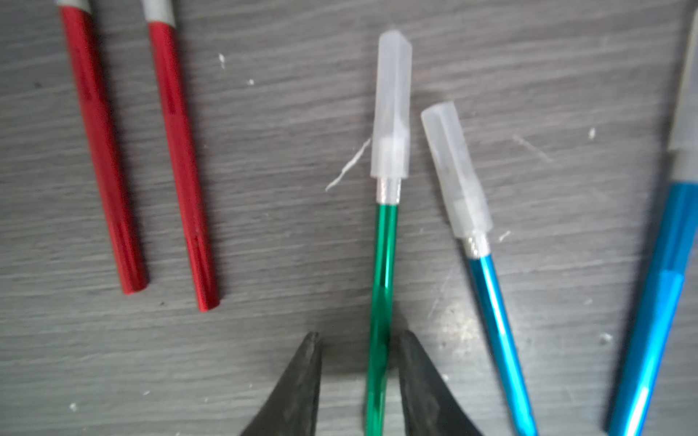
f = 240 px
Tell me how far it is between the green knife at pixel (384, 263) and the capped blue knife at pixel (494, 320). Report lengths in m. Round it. ~0.04 metres
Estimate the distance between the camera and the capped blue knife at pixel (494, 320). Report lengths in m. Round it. ~0.09 metres
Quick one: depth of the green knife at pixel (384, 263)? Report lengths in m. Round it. ~0.09 metres
